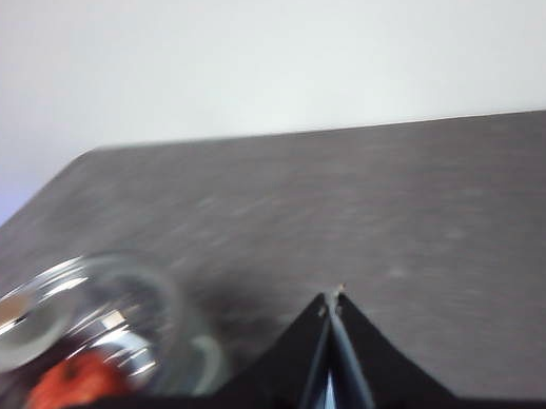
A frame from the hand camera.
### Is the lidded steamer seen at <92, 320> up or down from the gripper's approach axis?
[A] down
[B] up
A

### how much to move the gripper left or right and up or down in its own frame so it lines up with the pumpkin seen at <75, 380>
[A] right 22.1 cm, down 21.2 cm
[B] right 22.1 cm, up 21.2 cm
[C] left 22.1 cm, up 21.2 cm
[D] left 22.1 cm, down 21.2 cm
D

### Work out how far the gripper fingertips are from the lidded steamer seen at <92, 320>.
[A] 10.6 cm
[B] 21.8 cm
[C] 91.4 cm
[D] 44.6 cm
D

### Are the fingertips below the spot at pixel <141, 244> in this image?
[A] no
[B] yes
B

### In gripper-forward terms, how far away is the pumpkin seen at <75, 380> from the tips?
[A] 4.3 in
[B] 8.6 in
B

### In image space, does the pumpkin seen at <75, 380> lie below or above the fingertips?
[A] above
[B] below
B

